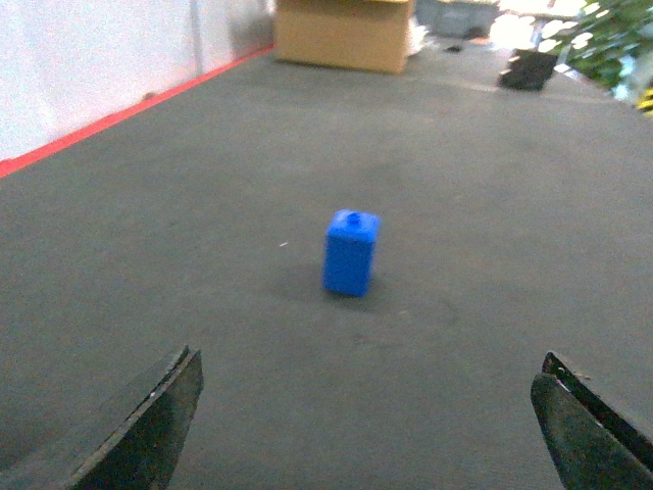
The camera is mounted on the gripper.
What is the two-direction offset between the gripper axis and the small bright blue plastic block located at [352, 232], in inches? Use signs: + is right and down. 0.4, 4.2
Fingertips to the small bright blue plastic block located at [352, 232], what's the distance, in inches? 11.2
